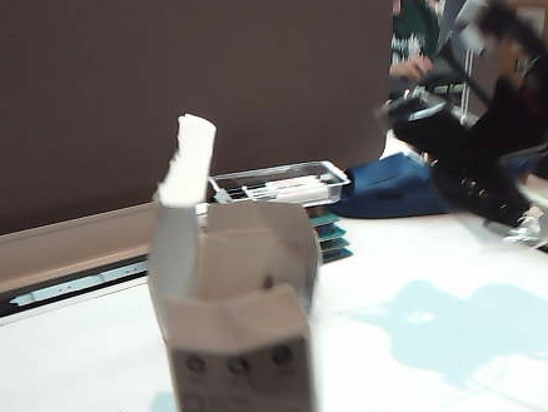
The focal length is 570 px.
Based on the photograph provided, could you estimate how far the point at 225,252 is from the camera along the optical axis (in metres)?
0.41

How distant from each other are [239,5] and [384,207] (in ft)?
1.14

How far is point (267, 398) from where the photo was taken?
309 millimetres

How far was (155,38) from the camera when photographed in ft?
2.44

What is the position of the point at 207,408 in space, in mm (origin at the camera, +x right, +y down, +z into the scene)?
(-36, 110, 312)

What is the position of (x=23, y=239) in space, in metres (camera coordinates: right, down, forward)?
(-0.304, 0.041, 0.714)

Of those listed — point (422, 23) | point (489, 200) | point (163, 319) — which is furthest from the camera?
point (422, 23)

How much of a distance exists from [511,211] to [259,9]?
0.50 m

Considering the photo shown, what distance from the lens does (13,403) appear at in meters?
0.51

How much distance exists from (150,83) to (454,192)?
1.517 feet

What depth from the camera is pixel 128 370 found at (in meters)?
0.54

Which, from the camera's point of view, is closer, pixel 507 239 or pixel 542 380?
pixel 542 380

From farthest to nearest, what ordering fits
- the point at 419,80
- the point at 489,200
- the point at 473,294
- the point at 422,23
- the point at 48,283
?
the point at 422,23 > the point at 419,80 > the point at 48,283 > the point at 473,294 > the point at 489,200

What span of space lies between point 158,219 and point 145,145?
52.7cm

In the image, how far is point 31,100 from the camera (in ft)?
2.29

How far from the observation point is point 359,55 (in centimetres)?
90.6

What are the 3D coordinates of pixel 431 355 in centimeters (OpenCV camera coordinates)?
(14.9, 14.2, 53.2)

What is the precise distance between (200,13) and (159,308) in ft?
1.85

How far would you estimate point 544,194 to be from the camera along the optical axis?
892 mm

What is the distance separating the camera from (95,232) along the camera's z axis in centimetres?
75.3

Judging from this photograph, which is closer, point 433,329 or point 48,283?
point 433,329

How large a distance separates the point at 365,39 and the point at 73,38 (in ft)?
1.45

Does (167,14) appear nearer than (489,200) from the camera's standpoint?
No
